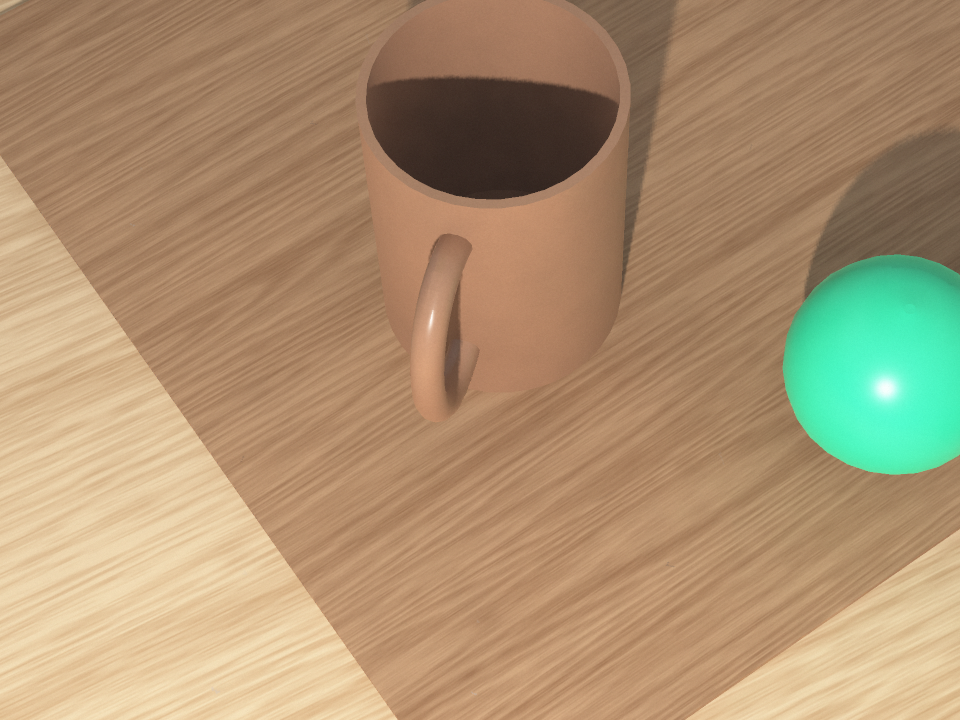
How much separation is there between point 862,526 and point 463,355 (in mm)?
134

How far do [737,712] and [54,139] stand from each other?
0.31 m

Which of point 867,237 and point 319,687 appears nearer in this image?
point 319,687

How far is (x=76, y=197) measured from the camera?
0.71 m

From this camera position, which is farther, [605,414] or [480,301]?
[605,414]

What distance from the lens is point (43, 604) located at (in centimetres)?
64.1

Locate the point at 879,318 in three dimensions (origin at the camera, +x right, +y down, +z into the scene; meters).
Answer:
(0.116, -0.012, 0.602)

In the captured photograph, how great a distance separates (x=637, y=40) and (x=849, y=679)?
24.4 cm

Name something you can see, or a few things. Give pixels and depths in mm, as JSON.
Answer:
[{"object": "ball", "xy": [879, 364], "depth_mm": 599}]

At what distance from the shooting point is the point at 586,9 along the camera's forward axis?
2.437ft

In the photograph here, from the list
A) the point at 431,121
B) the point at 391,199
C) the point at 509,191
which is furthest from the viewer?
the point at 509,191

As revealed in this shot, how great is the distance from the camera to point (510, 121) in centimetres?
66.7

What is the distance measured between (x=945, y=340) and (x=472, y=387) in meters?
0.15

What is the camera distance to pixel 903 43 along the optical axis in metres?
0.73

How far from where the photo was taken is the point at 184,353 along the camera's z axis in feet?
2.23

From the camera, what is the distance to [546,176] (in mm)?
689

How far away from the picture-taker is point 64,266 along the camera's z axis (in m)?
0.70

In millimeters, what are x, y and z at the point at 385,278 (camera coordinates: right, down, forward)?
(-30, -26, 651)
